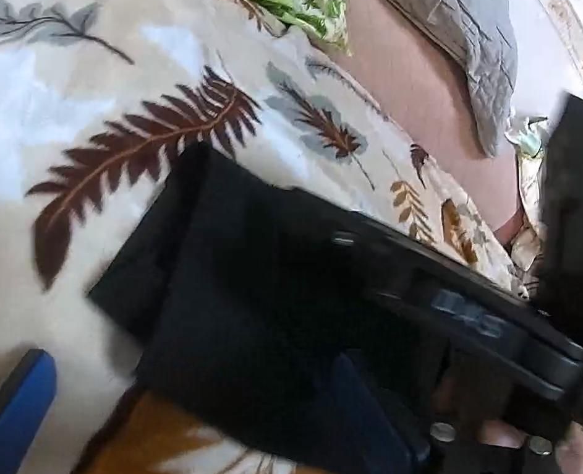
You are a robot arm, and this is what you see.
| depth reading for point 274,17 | 451 mm |
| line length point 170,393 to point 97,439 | 32 mm |
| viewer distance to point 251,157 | 241 mm |
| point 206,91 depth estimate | 236 mm |
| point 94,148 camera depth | 144 mm |
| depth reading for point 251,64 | 323 mm |
